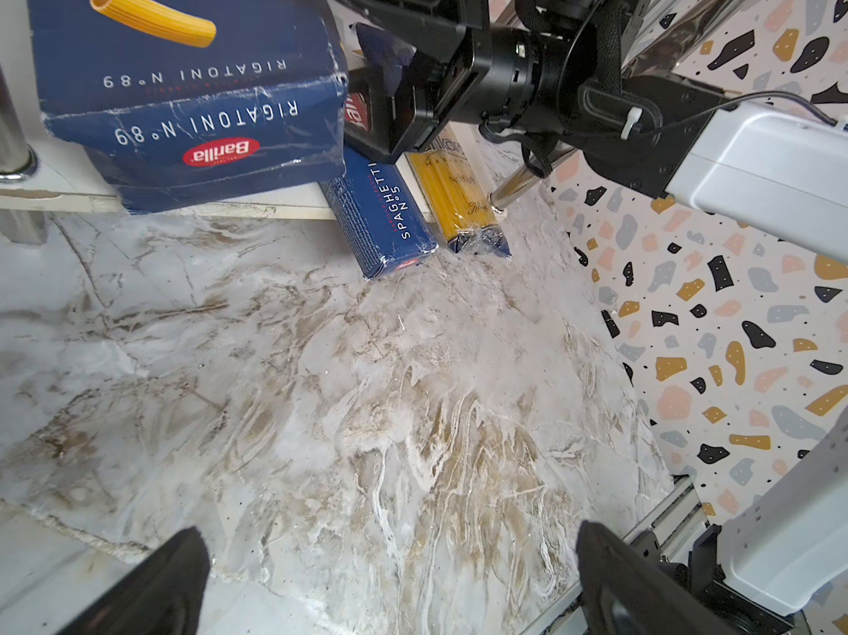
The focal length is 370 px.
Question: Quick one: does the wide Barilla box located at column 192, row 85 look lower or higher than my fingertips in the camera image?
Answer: higher

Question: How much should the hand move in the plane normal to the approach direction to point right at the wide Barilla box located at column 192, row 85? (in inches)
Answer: 3.7 in left, then 4.2 in up

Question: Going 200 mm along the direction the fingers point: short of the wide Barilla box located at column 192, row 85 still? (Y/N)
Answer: N

